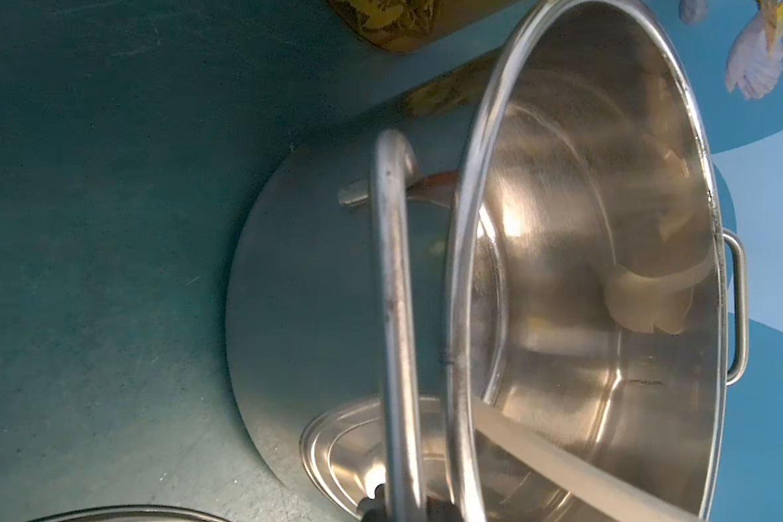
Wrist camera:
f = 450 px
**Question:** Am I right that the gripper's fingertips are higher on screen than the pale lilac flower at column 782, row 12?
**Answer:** No

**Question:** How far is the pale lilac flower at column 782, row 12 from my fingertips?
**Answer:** Roughly 234mm

